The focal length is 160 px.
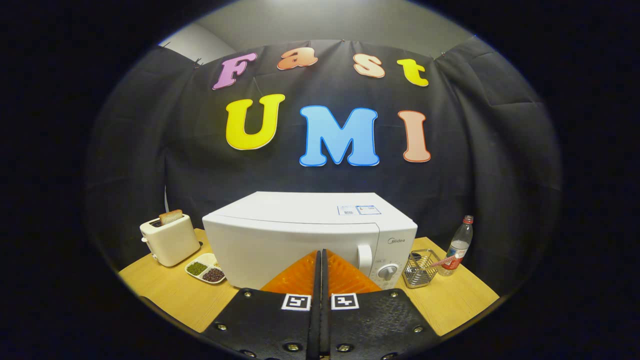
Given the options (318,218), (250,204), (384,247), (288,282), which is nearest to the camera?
(288,282)

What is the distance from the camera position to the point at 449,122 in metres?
0.605

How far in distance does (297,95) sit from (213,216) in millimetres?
696

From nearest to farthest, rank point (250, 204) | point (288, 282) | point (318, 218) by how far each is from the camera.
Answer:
point (288, 282) → point (318, 218) → point (250, 204)

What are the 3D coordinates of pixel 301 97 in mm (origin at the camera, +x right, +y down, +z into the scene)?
(-112, -478, 659)

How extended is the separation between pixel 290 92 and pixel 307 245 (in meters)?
0.769

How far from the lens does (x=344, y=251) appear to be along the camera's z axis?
0.781 ft

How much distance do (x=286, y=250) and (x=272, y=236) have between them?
36 mm

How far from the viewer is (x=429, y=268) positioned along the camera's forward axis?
0.280m

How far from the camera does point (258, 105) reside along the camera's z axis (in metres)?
0.659

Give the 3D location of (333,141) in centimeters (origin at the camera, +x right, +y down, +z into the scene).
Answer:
(3.4, -21.6, 66.6)

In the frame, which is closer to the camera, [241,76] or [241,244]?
[241,244]

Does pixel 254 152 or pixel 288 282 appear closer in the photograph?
pixel 288 282

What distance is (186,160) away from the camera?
0.655 metres

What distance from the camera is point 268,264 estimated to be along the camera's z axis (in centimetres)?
24.9

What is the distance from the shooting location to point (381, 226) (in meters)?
0.238

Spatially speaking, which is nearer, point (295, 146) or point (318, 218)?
point (318, 218)

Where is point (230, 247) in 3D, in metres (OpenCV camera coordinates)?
(-0.177, 0.130, 0.249)

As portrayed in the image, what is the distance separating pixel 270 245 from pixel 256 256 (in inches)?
1.73

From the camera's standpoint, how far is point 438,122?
2.087 ft

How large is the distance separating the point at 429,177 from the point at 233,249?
0.805m

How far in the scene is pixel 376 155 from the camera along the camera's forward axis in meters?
0.670

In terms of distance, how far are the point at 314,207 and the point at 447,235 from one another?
2.531 feet
